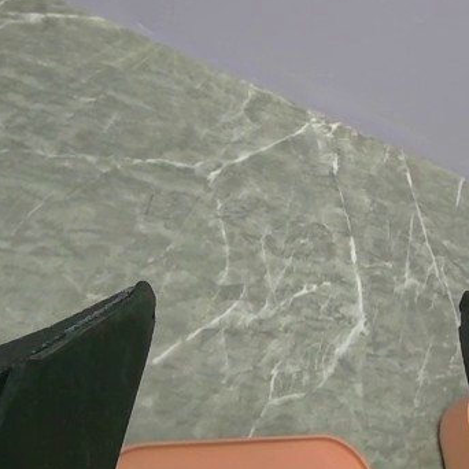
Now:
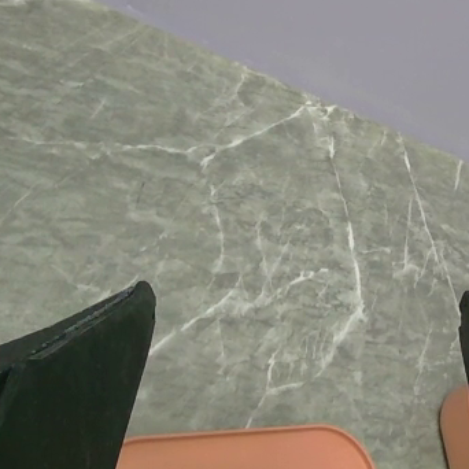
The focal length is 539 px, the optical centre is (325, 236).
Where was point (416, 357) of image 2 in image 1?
[416, 370]
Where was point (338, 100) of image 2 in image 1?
[341, 118]
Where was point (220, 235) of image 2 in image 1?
[225, 247]
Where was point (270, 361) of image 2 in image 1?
[273, 371]
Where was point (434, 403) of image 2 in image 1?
[433, 416]
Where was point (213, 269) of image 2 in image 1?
[218, 281]
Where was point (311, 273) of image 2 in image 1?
[314, 286]
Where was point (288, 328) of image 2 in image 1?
[291, 340]
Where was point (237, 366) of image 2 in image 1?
[241, 376]
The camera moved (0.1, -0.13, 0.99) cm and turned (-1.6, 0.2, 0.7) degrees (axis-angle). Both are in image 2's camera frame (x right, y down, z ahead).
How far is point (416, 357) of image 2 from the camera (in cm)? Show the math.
Same point in image 1: (416, 370)
Lens distortion: small
Corrected for the turn = (416, 370) rotated by (1.6, -0.2, -0.7) degrees = (415, 353)
Parallax in y = 353 − 357 = -4 px, too small to triangulate
Depth by eye ≈ 44.6 cm
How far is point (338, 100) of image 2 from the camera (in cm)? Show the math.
Same point in image 1: (341, 118)
Lens distortion: small
Corrected for the turn = (341, 118) rotated by (1.6, -0.2, -0.7) degrees = (338, 102)
Parallax in y = 102 − 100 = 2 px, too small to triangulate
Depth by eye ≈ 60.1 cm
